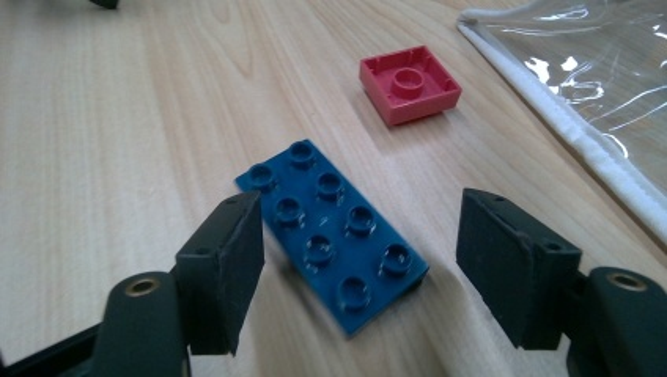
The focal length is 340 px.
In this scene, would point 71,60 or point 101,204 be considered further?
point 71,60

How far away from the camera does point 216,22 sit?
0.187m

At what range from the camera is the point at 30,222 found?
4.68 inches

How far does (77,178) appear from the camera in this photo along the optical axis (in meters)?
0.129

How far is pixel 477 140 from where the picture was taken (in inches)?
5.53

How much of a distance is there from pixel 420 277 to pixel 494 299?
0.091 ft

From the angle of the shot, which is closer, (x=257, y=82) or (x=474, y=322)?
(x=474, y=322)

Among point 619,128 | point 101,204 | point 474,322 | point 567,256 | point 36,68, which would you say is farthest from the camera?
point 36,68

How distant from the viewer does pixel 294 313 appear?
0.338 ft

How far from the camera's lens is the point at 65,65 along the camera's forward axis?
6.53 inches

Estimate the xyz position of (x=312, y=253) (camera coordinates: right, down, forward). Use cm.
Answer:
(-0.6, 2.0, 10.3)

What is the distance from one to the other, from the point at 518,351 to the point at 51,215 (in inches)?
6.26

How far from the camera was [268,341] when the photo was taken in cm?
9.9

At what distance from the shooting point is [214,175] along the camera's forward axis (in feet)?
0.429

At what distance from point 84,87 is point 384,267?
0.159 metres

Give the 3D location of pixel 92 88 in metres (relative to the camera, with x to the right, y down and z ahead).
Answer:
(-0.112, -0.046, 0.157)

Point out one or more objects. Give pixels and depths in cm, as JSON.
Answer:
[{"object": "flat blue brick", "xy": [334, 231], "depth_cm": 10.8}, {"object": "small red brick", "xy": [409, 84], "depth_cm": 14.8}]
